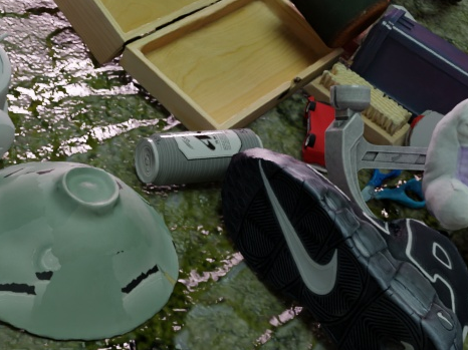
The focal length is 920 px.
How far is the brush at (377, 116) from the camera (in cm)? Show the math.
Edge pixels: (318, 77), (404, 143)
Physical size across the line of sight ≈ 11.3 cm
Size in pixels = √((404 − 318)² + (143 − 77)²) = 108 px
Distance = focal length × physical size / size in pixels = 920 × 11.3 / 108 = 96.3 cm
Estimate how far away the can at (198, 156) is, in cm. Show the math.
Edge pixels: (134, 156), (262, 146)
Physical size across the line of sight ≈ 11.0 cm
Size in pixels = √((262 − 134)² + (156 − 146)²) = 128 px
Distance = focal length × physical size / size in pixels = 920 × 11.0 / 128 = 79.1 cm
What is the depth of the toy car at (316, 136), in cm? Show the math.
Edge pixels: (322, 102), (310, 164)
Physical size across the line of sight ≈ 6.2 cm
Size in pixels = √((322 − 310)² + (164 − 102)²) = 63 px
Distance = focal length × physical size / size in pixels = 920 × 6.2 / 63 = 90.5 cm
